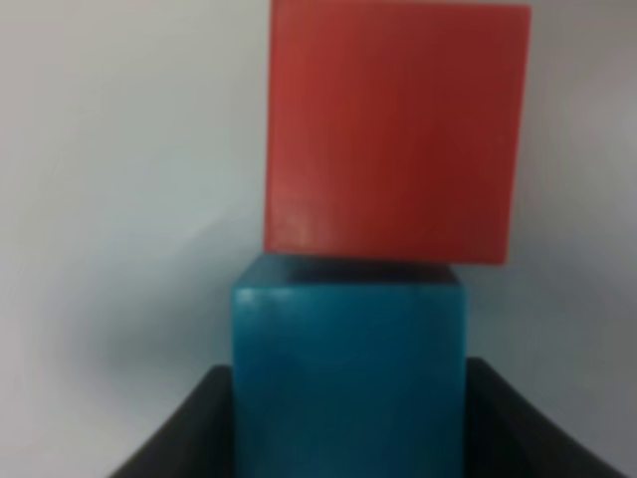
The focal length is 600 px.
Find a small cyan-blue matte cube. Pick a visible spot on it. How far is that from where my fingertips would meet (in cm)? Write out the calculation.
Where the fingertips would meet: pixel (339, 396), depth ≈ 12.0 cm
Small cyan-blue matte cube: pixel (348, 349), depth ≈ 10.5 cm
Forward = object depth - fingertip depth = 10.5 - 12.0 = -1.5 cm
Right of the fingertips ≈ 0.1 cm
Down from the fingertips ≈ -1.2 cm
Straight-line distance = sqrt(forward^2 + right^2 + down^2) = sqrt((-1.5)^2 + 0.1^2 + (-1.2)^2) = 1.9 cm
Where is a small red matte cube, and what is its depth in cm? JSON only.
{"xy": [393, 130], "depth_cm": 10.0}
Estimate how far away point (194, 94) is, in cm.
13.5
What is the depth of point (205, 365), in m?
0.14
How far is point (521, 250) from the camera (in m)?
0.14
